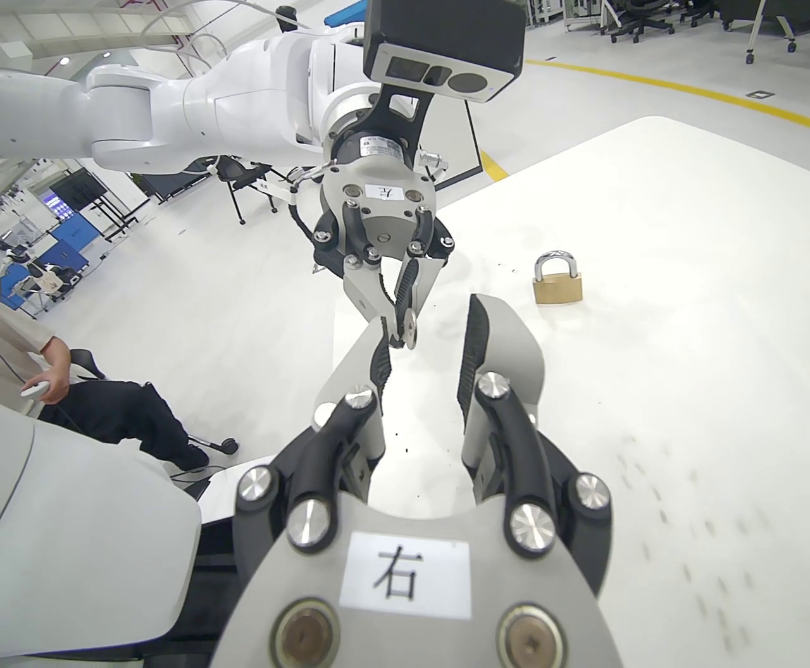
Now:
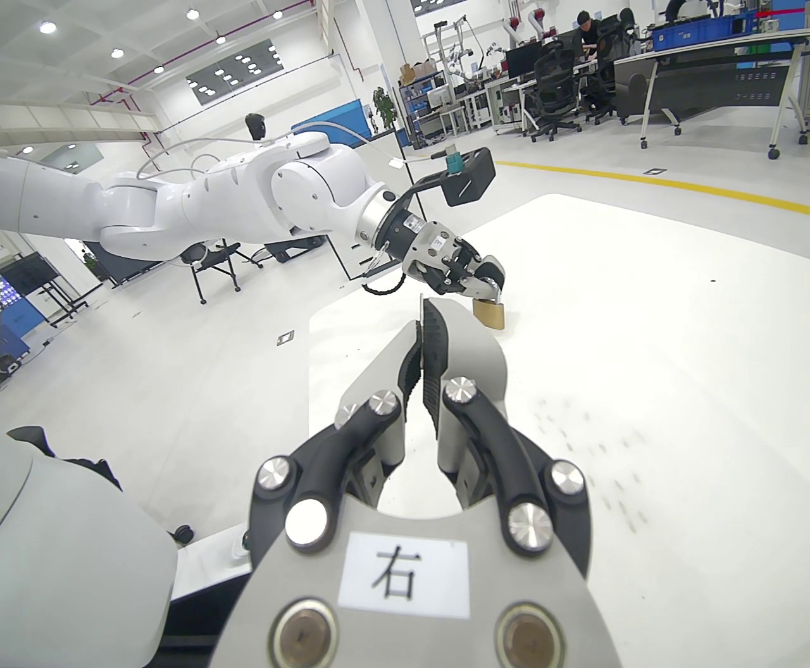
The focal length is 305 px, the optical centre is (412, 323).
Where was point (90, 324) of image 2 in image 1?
[141, 239]
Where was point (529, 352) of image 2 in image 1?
[616, 352]
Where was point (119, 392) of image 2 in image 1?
[168, 311]
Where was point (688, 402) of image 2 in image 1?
out of view
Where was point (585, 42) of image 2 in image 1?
out of view
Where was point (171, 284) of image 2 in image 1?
[212, 201]
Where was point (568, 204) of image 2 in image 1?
[680, 134]
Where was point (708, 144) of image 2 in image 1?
out of view
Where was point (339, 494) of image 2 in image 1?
on the gripper
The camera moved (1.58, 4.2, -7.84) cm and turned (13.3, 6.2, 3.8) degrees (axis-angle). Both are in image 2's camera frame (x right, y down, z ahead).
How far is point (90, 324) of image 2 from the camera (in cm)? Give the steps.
Same point in image 1: (141, 239)
Lens distortion: too large to triangulate
Depth ≈ 430.6 cm
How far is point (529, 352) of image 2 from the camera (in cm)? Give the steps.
Same point in image 1: (616, 352)
Lens distortion: small
Without the rotation = (616, 352) rotated by (-13.3, -6.2, -3.8) degrees = (582, 409)
Shift in y = 409 - 352 = 57 px
Pixels from centre = 409 - 323 = 86 px
Depth = (focal length * move down - pixels from centre * move ahead) / shift = (305 * 4.2 - 86 * (-7.84)) / 57 = (1281 - (-674.24)) / 57 = 1955.24 / 57 = 34.3 cm
